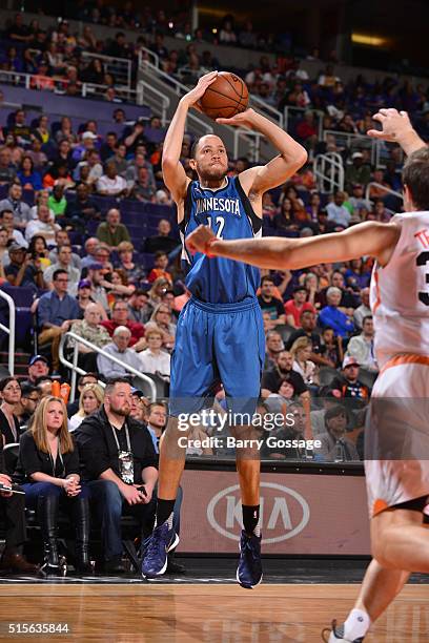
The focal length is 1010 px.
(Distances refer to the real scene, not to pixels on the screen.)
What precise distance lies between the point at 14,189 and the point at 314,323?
4.23 meters

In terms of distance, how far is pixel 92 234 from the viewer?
13.9 meters

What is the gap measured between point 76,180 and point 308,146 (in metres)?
6.63

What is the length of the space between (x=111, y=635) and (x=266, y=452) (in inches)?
147

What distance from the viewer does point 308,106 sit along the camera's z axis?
863 inches

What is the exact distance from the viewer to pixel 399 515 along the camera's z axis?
145 inches

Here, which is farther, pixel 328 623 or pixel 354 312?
pixel 354 312

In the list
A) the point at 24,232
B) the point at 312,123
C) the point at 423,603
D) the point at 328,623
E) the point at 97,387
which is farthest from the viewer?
the point at 312,123

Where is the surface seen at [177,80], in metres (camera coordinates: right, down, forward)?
(-0.76, -4.89, 20.48)

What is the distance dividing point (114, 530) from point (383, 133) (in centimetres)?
417

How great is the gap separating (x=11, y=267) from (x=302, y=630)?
7.54 m

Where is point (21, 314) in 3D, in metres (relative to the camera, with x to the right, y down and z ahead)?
(-2.08, -0.07, 10.89)

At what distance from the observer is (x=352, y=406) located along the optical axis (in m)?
8.37

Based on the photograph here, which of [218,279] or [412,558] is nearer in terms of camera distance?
[412,558]

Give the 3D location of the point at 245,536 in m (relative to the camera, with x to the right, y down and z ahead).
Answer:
(0.18, 1.22, 5.75)

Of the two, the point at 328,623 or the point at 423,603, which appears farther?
the point at 423,603

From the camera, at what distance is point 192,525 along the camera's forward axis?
8.10 m

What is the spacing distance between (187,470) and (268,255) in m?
4.56

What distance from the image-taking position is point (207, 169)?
5.84 meters

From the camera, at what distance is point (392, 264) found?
3.81m

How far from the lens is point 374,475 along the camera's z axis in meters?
3.77

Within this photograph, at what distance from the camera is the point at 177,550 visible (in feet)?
26.4

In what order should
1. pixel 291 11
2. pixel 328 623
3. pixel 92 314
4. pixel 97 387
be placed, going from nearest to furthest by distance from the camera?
pixel 328 623, pixel 97 387, pixel 92 314, pixel 291 11
